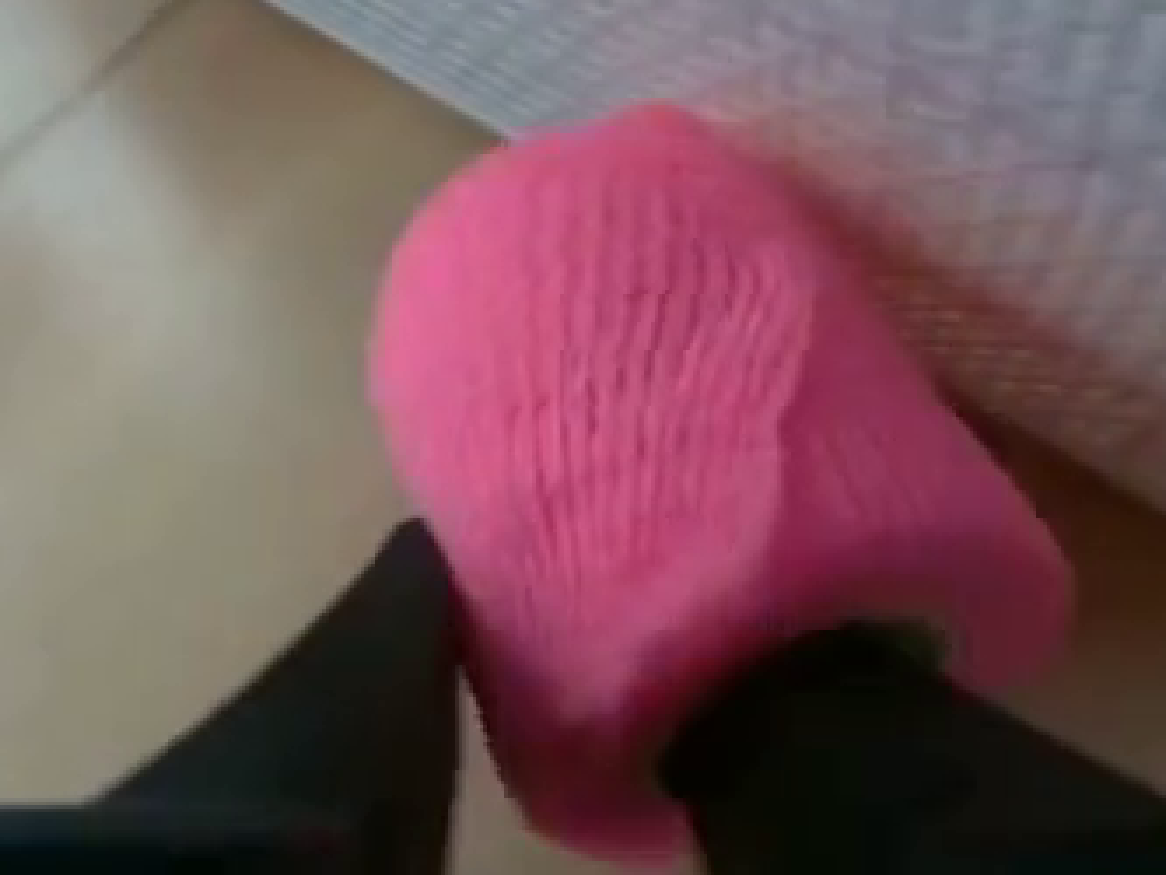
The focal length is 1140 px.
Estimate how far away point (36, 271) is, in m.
0.176
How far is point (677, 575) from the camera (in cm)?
7.8
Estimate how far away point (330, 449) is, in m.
0.149
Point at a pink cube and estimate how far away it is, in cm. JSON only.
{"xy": [677, 449], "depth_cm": 8.2}
